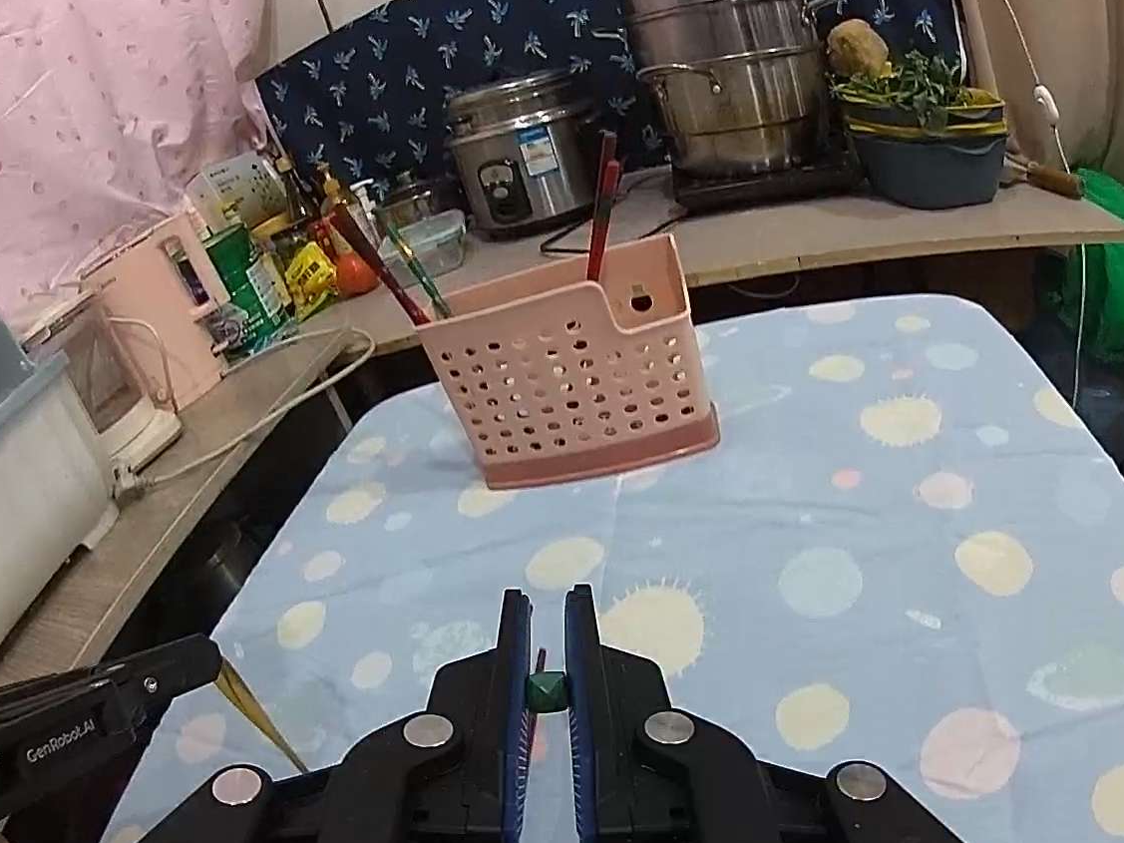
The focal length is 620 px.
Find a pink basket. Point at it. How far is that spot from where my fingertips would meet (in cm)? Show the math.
Where the fingertips would meet: at (555, 627), depth ≈ 12.9 cm
Pink basket: at (570, 378), depth ≈ 41.7 cm
Forward = object depth - fingertip depth = 41.7 - 12.9 = 28.8 cm
Right of the fingertips ≈ 1.3 cm
Down from the fingertips ≈ -8.9 cm
Straight-line distance = √(forward² + right² + down²) = √(28.8² + 1.3² + (-8.9)²) = 30.2 cm
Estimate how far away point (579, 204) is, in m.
0.939
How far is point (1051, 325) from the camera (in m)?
0.697
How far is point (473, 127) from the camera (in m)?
0.876
